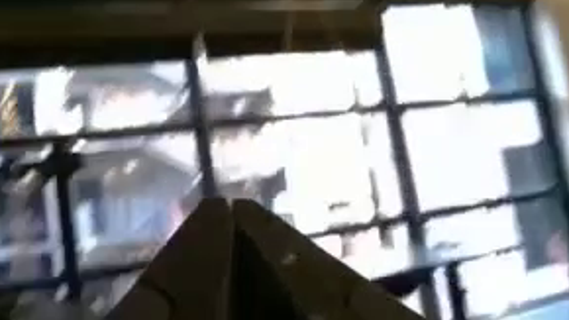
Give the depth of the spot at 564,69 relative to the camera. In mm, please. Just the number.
5141
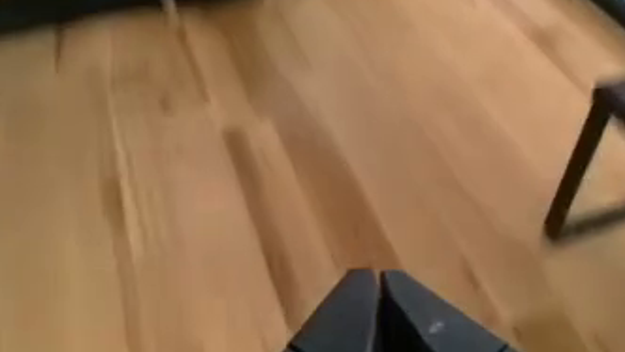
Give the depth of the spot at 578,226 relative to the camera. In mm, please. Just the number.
427
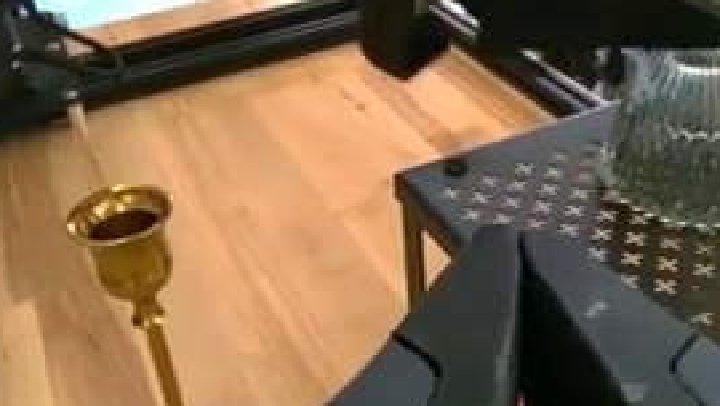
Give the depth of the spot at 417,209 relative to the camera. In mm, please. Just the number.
319
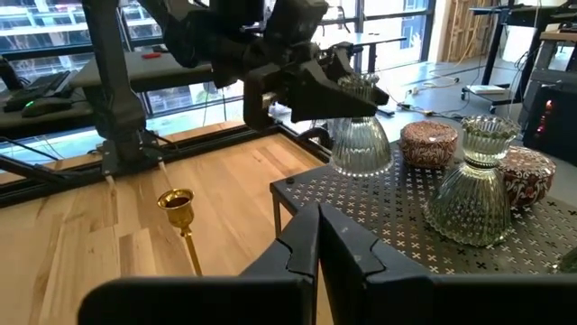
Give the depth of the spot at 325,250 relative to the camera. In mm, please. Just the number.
89
